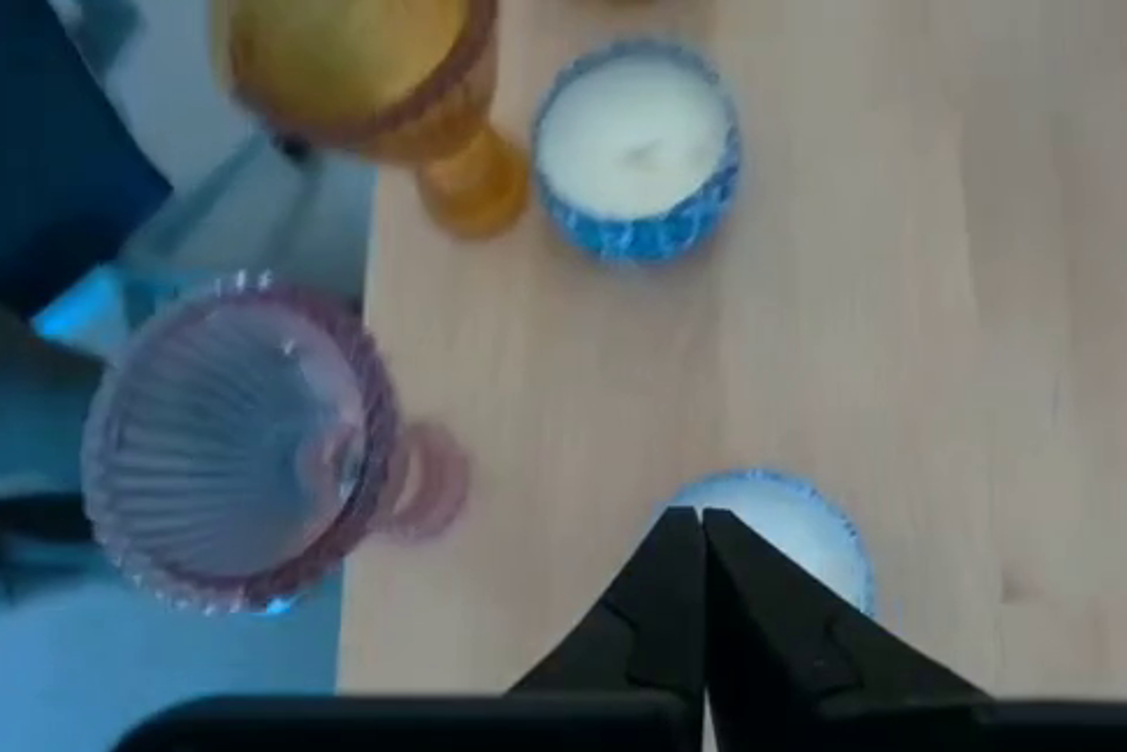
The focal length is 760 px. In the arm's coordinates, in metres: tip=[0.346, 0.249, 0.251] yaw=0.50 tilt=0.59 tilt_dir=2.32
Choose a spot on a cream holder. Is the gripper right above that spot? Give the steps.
Cream holder: at (798, 534)
Going straight down, the gripper lands at: (733, 560)
Offset right in the image ≈ 0.018 m
Offset up in the image ≈ 0.006 m
Image right, in the arm's axes = (cos(yaw), sin(yaw)) = (cos(0.50), sin(0.50)) = (0.878, 0.479)
Image up, in the arm's axes = (-sin(yaw), cos(yaw)) = (-0.479, 0.878)
Move = offset right × image right + offset up × image up = 0.018 × (0.878, 0.479) + 0.006 × (-0.479, 0.878) = (0.013, 0.014) m
New position = tip + move = (0.346, 0.249) + (0.013, 0.014) = (0.359, 0.263) m
Distance to move = √(0.013² + 0.014²) = 0.019 m
Lined up (within 0.02 m)? 0.019 < 0.02, so yes
